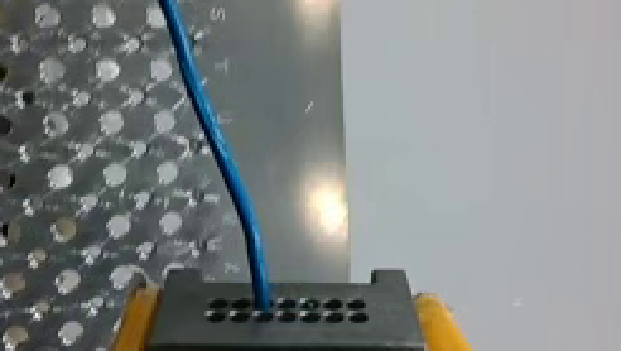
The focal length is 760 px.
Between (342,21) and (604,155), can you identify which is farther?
(604,155)

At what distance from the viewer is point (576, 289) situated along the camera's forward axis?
35.8 centimetres

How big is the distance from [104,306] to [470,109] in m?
0.175

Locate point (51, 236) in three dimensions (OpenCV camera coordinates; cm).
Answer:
(-9.7, 2.3, 27.9)

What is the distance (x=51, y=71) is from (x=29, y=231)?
5.9cm

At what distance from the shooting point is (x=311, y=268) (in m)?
0.307

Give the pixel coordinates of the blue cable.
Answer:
(208, 117)

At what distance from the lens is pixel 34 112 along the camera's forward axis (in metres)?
0.277

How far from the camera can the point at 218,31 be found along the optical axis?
294 mm

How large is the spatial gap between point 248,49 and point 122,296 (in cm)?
10.8

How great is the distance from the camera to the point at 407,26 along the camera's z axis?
12.94 inches

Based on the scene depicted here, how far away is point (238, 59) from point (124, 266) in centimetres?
9.1

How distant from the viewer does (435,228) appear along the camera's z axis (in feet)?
1.095

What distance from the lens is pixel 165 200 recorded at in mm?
290

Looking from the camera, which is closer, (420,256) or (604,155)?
(420,256)

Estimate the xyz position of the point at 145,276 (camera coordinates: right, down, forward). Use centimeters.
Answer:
(-6.4, 3.9, 28.9)

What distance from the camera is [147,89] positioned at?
28.7 centimetres

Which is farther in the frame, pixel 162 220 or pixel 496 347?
pixel 496 347
